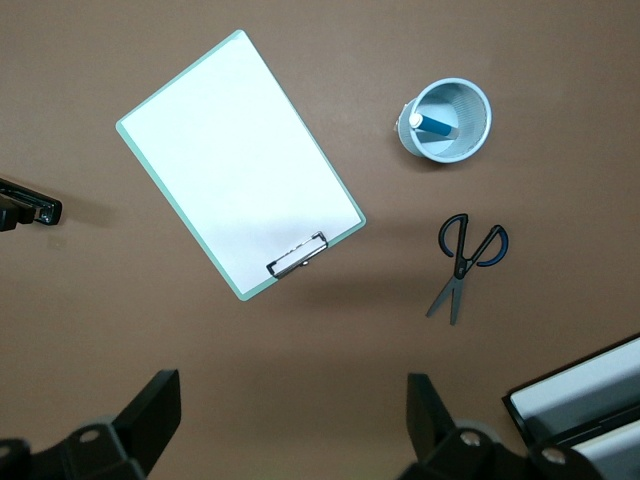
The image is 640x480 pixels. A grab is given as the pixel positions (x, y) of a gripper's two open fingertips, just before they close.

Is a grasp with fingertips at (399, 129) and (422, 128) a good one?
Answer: Yes

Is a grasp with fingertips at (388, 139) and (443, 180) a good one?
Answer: No

